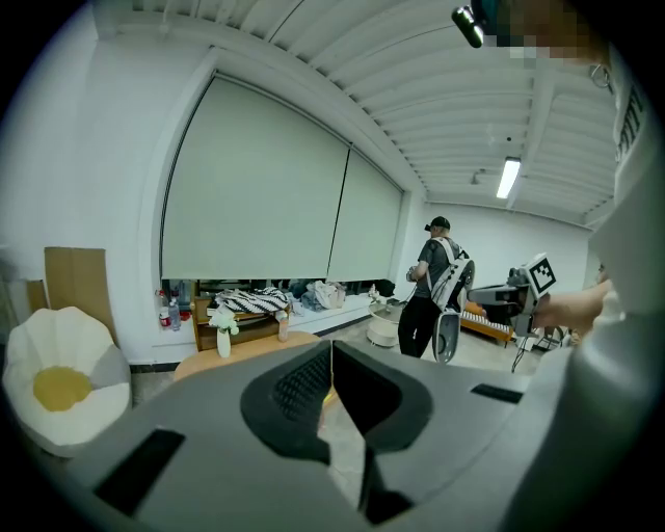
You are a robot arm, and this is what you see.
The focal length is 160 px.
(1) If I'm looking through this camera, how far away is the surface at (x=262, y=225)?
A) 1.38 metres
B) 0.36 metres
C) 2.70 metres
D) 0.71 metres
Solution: A)
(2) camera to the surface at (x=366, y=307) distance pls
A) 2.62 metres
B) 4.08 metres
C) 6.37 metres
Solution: A)
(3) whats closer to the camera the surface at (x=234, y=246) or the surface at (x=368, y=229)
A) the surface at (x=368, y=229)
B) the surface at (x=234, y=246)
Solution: B)
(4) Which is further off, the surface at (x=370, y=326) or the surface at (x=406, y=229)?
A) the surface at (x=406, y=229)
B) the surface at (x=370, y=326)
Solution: A)
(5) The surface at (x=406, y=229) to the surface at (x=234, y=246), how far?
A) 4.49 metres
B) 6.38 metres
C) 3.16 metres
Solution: C)
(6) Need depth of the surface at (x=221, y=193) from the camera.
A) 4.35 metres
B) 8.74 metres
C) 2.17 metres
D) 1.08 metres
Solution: D)
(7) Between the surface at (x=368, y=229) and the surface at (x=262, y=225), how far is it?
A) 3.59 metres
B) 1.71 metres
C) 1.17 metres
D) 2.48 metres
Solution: B)
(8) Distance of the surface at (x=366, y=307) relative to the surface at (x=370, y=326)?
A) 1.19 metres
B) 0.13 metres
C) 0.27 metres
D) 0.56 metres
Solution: D)
